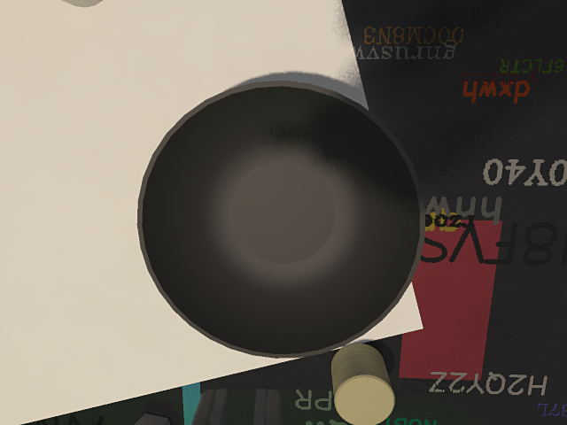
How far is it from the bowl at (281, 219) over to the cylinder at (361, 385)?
123 millimeters
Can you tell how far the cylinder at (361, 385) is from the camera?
285 millimeters
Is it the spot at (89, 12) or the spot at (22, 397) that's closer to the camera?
the spot at (89, 12)
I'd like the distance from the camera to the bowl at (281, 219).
298 millimeters
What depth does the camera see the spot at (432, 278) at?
309 millimeters
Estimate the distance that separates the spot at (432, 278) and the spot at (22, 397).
337 millimeters
